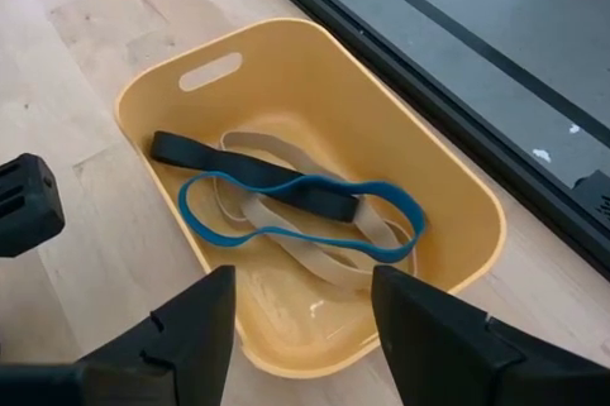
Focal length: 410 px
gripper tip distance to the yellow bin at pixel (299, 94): 22.2 centimetres.
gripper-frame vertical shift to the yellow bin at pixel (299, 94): Up by 3.0 centimetres.
